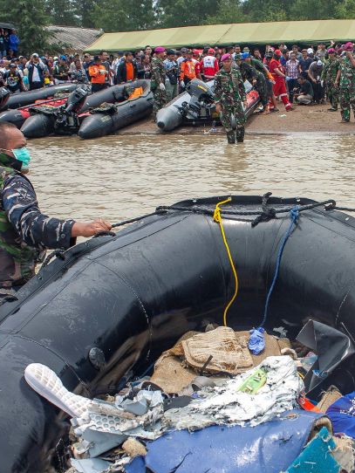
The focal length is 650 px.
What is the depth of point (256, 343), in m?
3.471
